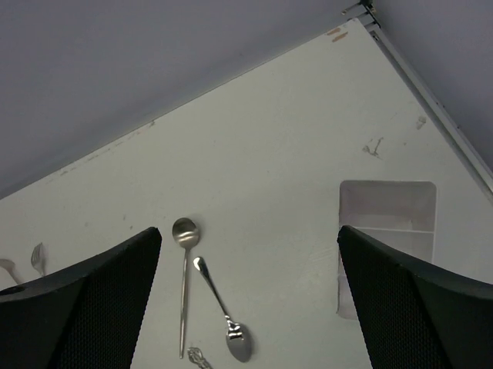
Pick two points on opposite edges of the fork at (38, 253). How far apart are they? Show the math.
Actual size ≈ 5.4 cm
Edge pixels: (38, 244), (38, 271)
Size in pixels = 271 - 244 = 27 px
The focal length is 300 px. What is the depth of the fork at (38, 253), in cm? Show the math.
Depth = focal length × actual size / size in pixels = 300 × 5.4 / 27 = 60.0 cm
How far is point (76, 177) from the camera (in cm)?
63.8
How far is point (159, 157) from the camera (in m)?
0.59
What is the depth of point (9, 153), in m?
0.64
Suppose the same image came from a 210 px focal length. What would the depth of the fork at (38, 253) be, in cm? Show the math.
Depth = focal length × actual size / size in pixels = 210 × 5.4 / 27 = 42.0 cm
